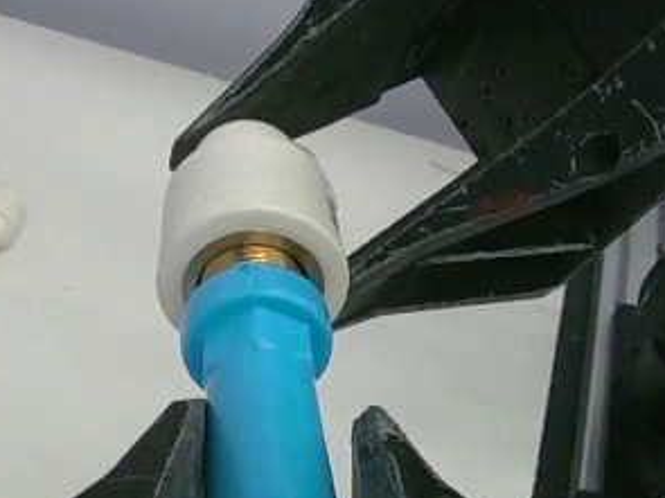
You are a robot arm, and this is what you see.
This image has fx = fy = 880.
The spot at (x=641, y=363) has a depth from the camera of 556 mm.
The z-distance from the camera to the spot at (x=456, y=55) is 235 mm.
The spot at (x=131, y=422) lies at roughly 514 mm from the camera.
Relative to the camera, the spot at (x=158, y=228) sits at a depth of 651 mm.
